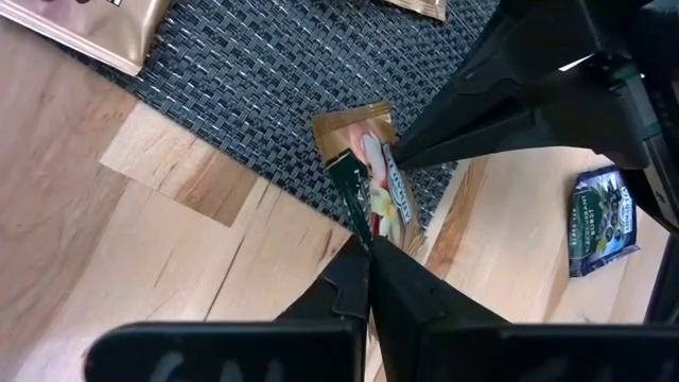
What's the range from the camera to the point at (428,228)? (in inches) 6 inches
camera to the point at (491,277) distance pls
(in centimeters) 18 centimeters
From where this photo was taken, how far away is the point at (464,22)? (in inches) 6 inches
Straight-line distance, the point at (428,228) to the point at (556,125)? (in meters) 0.06 meters
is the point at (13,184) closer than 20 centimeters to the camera yep
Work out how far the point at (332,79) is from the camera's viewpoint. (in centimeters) 13 centimeters
